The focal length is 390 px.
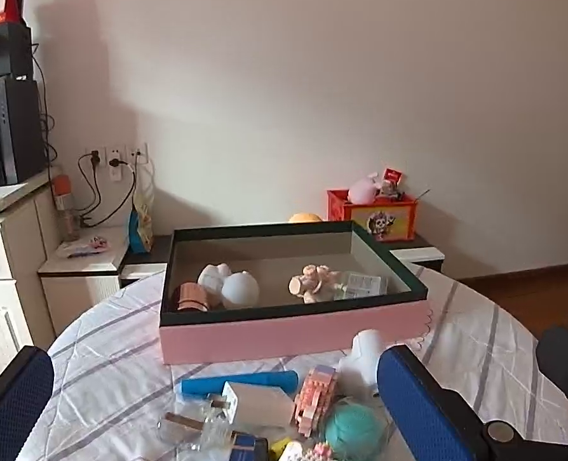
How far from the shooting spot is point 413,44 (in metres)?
1.520

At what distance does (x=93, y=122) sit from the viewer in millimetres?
1367

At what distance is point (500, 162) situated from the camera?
5.829ft

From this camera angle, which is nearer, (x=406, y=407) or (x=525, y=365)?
(x=406, y=407)

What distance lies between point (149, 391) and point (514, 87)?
6.867ft

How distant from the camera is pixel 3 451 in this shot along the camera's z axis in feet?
0.204

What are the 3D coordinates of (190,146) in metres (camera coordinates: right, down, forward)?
(-0.358, -0.332, 1.479)

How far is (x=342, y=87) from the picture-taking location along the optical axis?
1523 millimetres

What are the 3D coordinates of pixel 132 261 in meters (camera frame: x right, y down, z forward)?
(-0.534, 0.112, 1.313)

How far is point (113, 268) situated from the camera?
117.4cm

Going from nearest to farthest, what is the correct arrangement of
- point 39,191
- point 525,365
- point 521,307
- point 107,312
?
point 525,365 → point 107,312 → point 39,191 → point 521,307

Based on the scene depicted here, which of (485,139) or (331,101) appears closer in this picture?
(331,101)

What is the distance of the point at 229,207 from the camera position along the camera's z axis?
1586 mm

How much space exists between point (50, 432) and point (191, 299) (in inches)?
7.71

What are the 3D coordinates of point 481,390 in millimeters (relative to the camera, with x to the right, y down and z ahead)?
(195, 148, 319)

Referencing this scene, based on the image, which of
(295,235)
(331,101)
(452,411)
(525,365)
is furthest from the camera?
(331,101)

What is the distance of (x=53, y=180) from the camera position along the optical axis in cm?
129.2

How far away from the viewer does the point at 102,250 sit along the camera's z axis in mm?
1248

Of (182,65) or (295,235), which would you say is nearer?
(295,235)

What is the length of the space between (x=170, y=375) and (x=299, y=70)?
137.8cm

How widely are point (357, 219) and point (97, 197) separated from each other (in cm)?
102.9

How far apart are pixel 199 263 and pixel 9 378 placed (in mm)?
498

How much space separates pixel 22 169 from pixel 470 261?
2.087m
